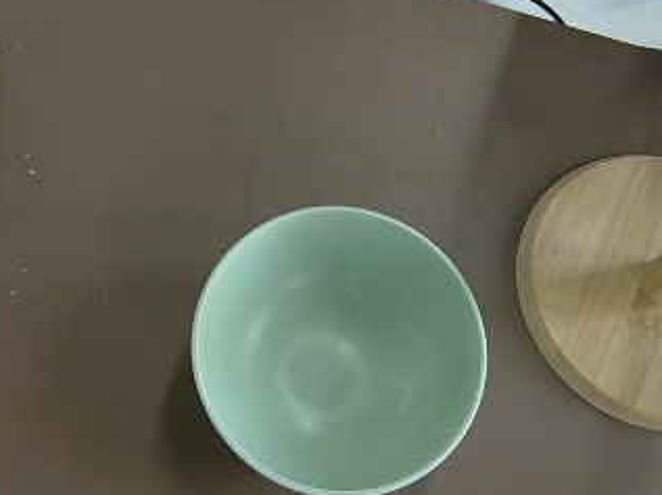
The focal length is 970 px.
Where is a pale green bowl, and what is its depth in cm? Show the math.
Location: (341, 339)
Opposite edges: (193, 352), (485, 352)
Span in pixels = 485 - 193 = 292 px
Physical span ≈ 13.3 cm
Distance = focal length * physical span / span in pixels = 970 * 13.3 / 292 = 44.2 cm
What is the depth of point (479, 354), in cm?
44.1
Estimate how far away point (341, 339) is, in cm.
48.3
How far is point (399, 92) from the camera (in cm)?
55.8
